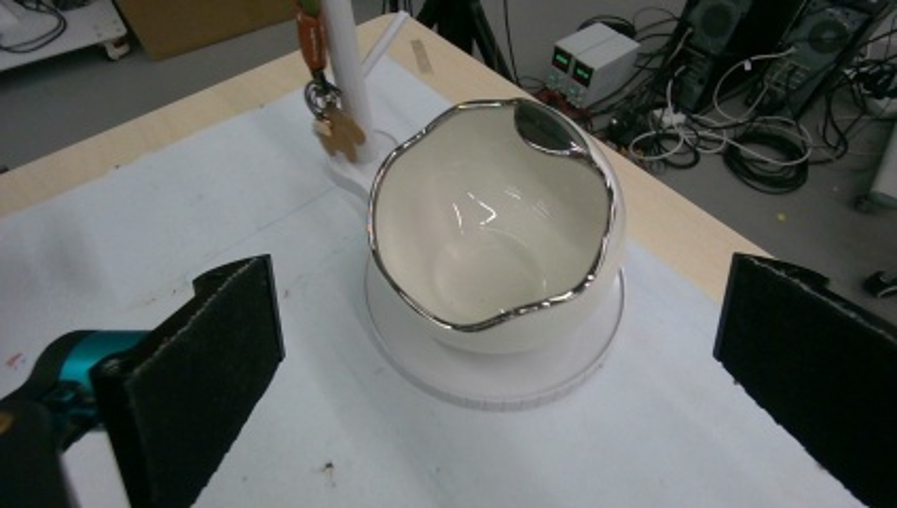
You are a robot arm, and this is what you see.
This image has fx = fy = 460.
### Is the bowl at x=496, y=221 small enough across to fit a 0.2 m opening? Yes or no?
yes

